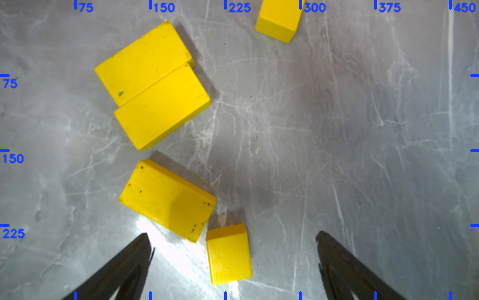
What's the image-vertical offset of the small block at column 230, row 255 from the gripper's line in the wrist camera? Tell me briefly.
Estimate: 0.030 m down.
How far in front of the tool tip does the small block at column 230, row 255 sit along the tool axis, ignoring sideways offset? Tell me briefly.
Roughly 0.012 m ahead of the tips.
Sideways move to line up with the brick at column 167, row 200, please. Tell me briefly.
Probably 0.047 m to the left.
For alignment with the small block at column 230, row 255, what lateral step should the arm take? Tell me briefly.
0.004 m to the left, approximately.
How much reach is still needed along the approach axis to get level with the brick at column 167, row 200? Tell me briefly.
About 0.025 m.
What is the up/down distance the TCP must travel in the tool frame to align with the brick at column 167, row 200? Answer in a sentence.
It's 0.006 m up.
